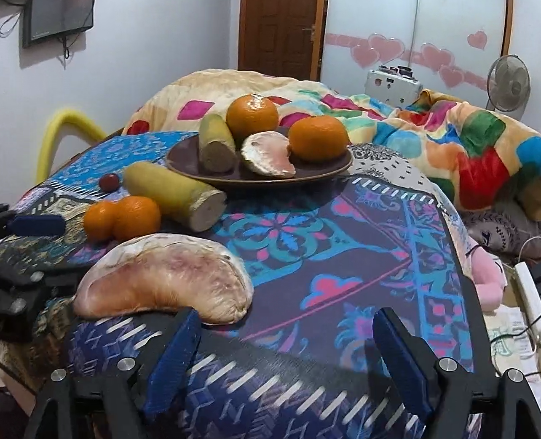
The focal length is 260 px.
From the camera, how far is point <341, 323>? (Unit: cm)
About 12.2 cm.
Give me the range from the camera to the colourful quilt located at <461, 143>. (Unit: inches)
About 20.7 in.
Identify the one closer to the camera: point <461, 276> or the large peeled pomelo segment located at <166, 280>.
The large peeled pomelo segment located at <166, 280>.
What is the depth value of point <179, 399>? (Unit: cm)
About 8.7 cm.
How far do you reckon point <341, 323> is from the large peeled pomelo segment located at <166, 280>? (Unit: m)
About 0.092 m.
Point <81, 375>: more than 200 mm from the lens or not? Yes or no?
No.
